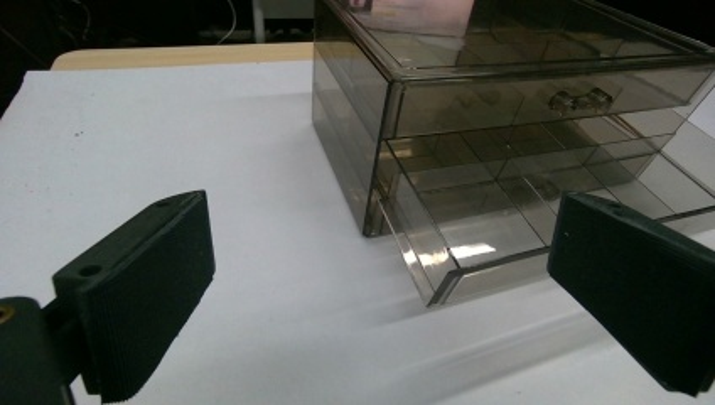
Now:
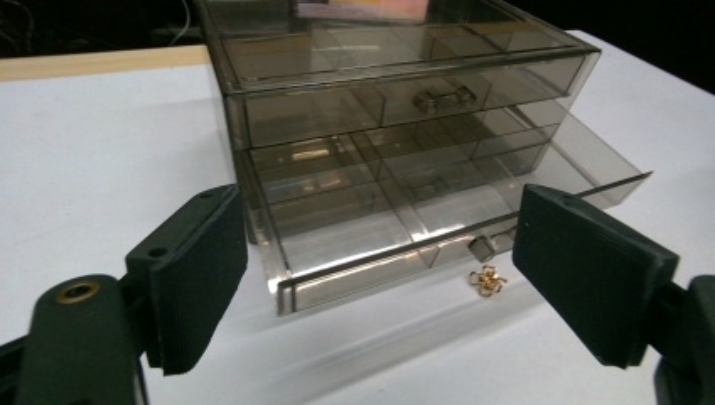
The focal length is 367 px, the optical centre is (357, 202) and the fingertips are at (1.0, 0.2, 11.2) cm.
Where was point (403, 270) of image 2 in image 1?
[530, 271]
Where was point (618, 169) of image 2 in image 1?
out of view
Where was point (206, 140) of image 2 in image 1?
[303, 133]
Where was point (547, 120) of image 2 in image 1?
[657, 130]
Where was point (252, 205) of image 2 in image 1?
[381, 195]
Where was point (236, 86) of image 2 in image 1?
[402, 74]
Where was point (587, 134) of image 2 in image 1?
[710, 144]
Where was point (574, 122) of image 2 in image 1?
[695, 132]
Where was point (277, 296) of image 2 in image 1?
[440, 285]
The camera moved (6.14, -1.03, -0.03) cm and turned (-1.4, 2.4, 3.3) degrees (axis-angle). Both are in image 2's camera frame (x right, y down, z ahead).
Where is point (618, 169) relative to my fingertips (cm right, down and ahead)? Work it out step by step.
In image 1: out of view, so can't triangulate
Estimated depth ≈ 22.9 cm
Right of the camera = (x − centre x) × depth / focal length = (618 − 357) × 22.9 / 367 = 16.3 cm
Down from the camera = (y − centre y) × depth / focal length = (169 − 202) × 22.9 / 367 = -2.1 cm
Offset = (right, down, depth) − fingertips = (16.3, -2.1, 22.9) − (1.0, 0.2, 11.2) = (15.3, -2.3, 11.7) cm
Between the fingers? no
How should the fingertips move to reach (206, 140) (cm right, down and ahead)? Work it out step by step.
In image 1: (303, 133)
Lens distortion: small
With the camera's turn undone = (303, 133) rotated by (1.4, -2.4, -3.3) degrees = (283, 127)
Shift in x = 283 − 206 = 77 px
Pixels from centre = 283 − 357 = -74 px
Depth = (focal length × move right − pixels from centre × move ahead) / shift = (367 × 6.14 − (-74) × (-0.03)) / 77 = (2253.38 − 2.22) / 77 = 2251.16 / 77 = 29.2 cm
Right of the camera = (x − centre x) × depth / focal length = (206 − 357) × 29.2 / 367 = -12.0 cm
Down from the camera = (y − centre y) × depth / focal length = (140 − 202) × 29.2 / 367 = -4.9 cm
Offset = (right, down, depth) − fingertips = (-12.0, -4.9, 29.2) − (1.0, 0.2, 11.2) = (-13.0, -5.1, 18.0) cm
Between the fingers? no
